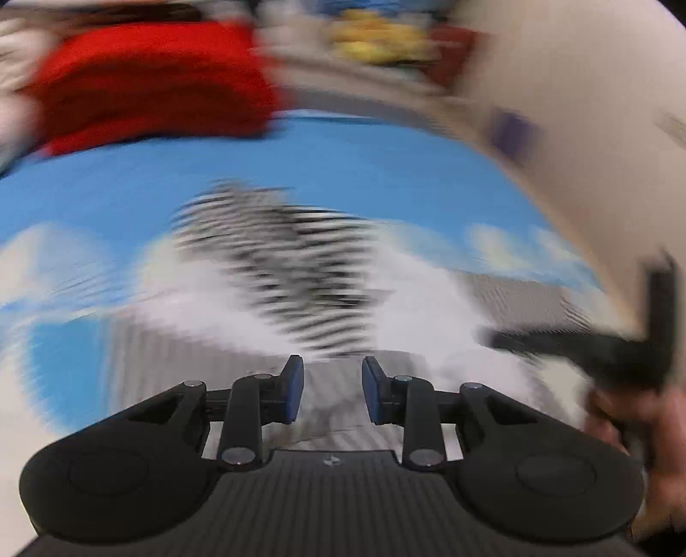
The additional distance from the camera to the point at (310, 135), beyond the point at (308, 304), is 365 mm.
Of the point at (208, 118) and the point at (445, 350), the camera is closer to the point at (445, 350).
The camera's distance to the point at (123, 261) comes out to 357 mm.
The 3D distance between the point at (208, 118) and the point at (509, 91) comes to 1311 mm.
The z-distance from the camera to the point at (509, 91) is 1111 mm.
The depth of the point at (147, 134) is 547 mm.
